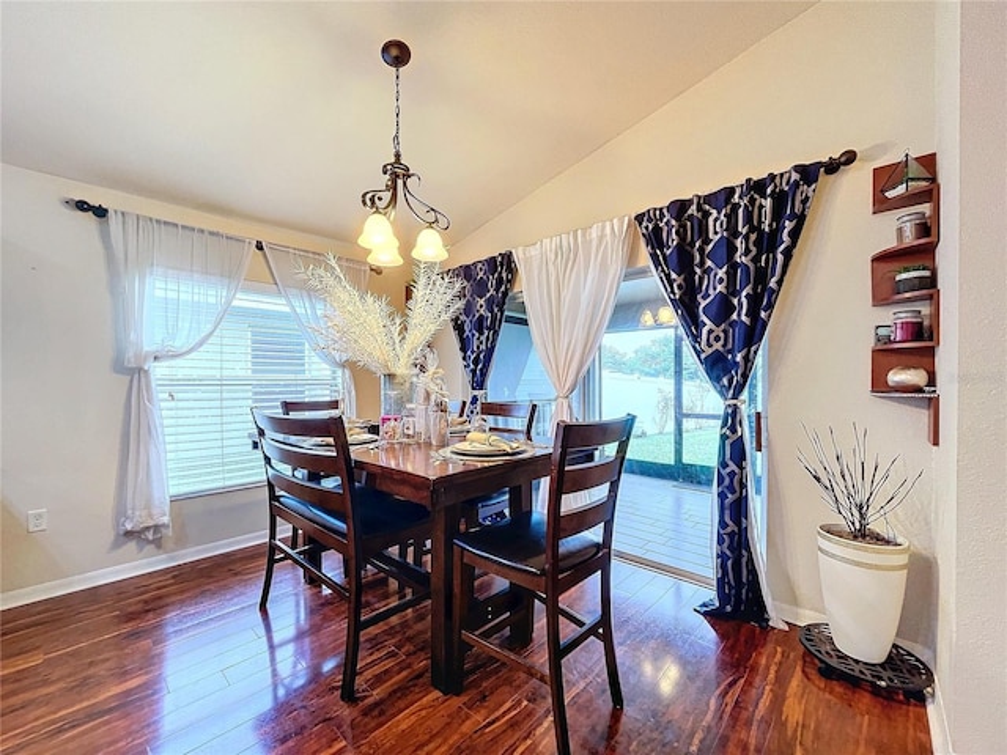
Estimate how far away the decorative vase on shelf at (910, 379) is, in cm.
177.6
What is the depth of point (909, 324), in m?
1.78
